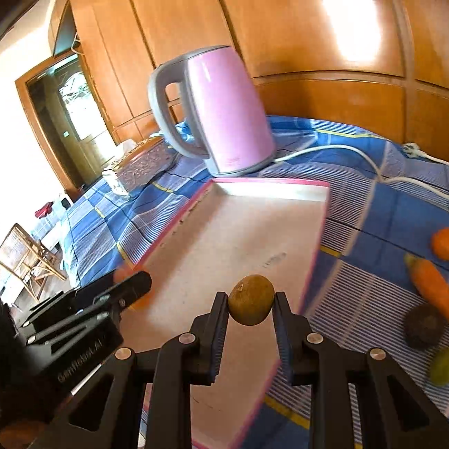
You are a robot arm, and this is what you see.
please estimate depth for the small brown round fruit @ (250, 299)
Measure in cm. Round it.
~10 centimeters
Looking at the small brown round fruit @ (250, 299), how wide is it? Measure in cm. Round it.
~3 centimeters
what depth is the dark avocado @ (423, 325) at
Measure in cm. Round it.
~12 centimeters
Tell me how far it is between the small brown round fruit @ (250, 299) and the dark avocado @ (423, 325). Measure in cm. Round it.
~15 centimeters
